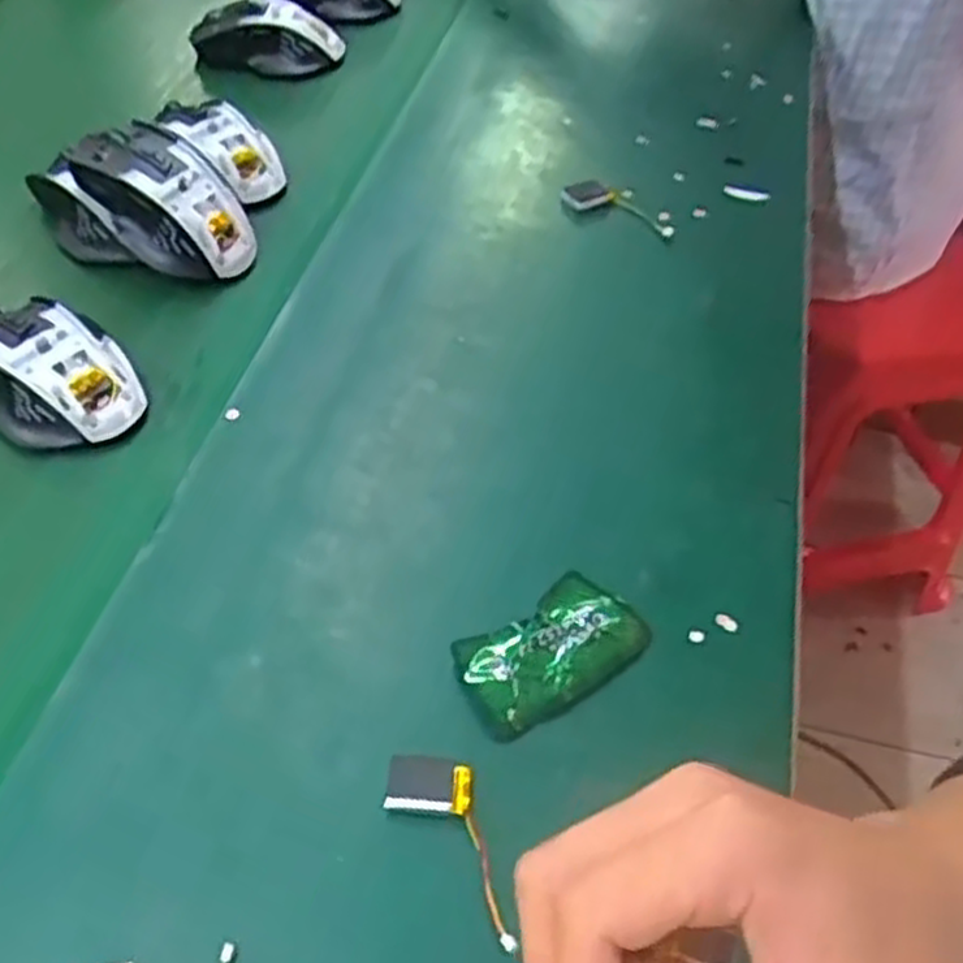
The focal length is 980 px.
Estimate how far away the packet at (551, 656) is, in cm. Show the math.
Edge pixels: (471, 705), (631, 606)
Physical size ≈ 8.0 cm
Apparent size = √((631 − 471)² + (705 − 606)²) = 188 px
Distance = focal length × physical size ÷ apparent size = 980 × 8.0 ÷ 188 = 41.7 cm
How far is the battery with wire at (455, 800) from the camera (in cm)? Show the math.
Edge pixels: (455, 760), (507, 954)
Physical size ≈ 7.4 cm
Apparent size = √((507 − 455)² + (954 − 760)²) = 201 px
Distance = focal length × physical size ÷ apparent size = 980 × 7.4 ÷ 201 = 36.1 cm
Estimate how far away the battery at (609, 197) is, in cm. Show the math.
Edge pixels: (561, 192), (674, 228)
Physical size ≈ 7.9 cm
Apparent size = √((674 − 561)² + (228 − 192)²) = 119 px
Distance = focal length × physical size ÷ apparent size = 980 × 7.9 ÷ 119 = 65.1 cm
